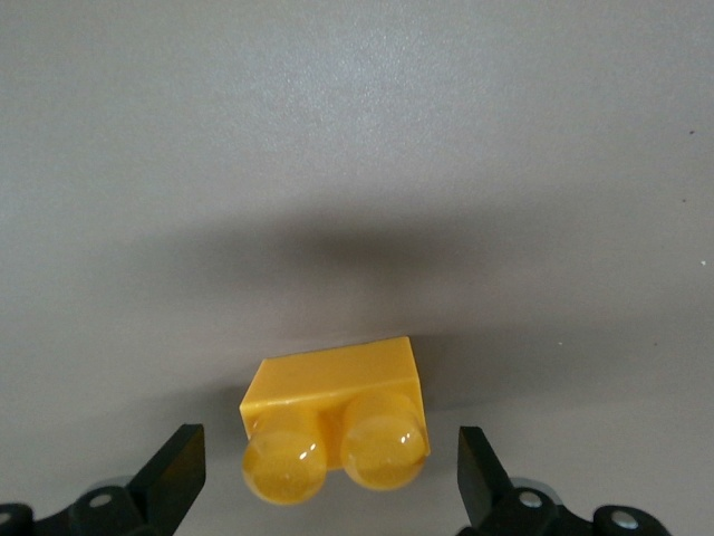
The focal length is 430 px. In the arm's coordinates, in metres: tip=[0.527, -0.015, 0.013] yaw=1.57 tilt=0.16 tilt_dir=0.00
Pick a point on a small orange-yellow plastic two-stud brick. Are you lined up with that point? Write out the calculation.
Small orange-yellow plastic two-stud brick: at (338, 408)
Spot straight below the gripper: (333, 436)
Offset right in the image ≈ 0.003 m
Offset up in the image ≈ 0.019 m
Image right, in the arm's axes = (cos(yaw), sin(yaw)) = (cos(1.57), sin(1.57)) = (0.001, 1.000)
Image up, in the arm's axes = (-sin(yaw), cos(yaw)) = (-1.000, 0.001)
Move = offset right × image right + offset up × image up = 0.003 × (0.001, 1.000) + 0.019 × (-1.000, 0.001) = (-0.019, 0.003) m
New position = tip + move = (0.527, -0.015) + (-0.019, 0.003) = (0.508, -0.012) m
Length of the move = √((-0.019)² + 0.003²) = 0.019 m
Lined up (within 0.02 m)? 0.019 < 0.02, so yes
